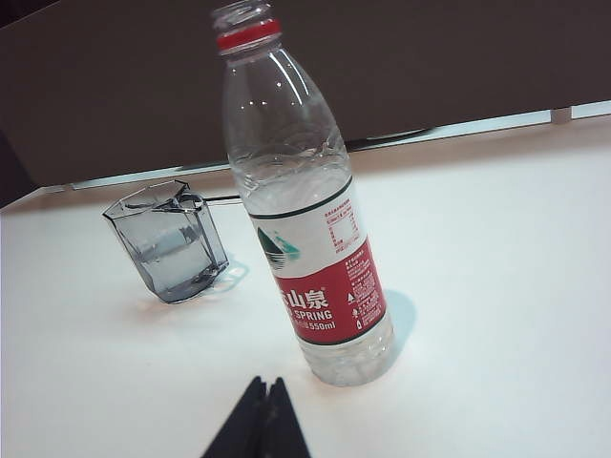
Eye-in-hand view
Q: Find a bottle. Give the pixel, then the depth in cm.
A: <304, 204>, 22.5 cm
